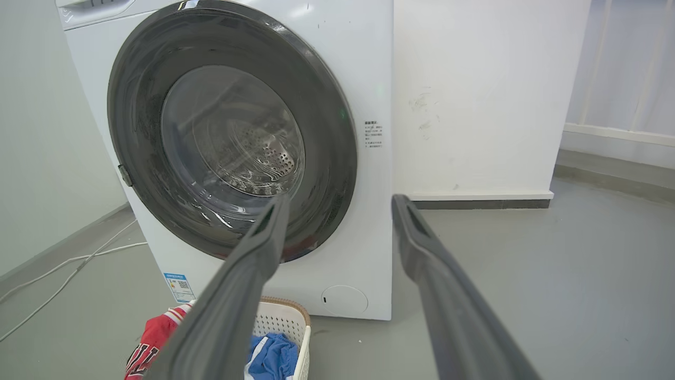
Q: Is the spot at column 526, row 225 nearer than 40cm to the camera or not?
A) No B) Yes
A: A
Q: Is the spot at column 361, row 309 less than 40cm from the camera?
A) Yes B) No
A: B
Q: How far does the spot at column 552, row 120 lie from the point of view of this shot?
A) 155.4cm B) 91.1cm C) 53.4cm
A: B
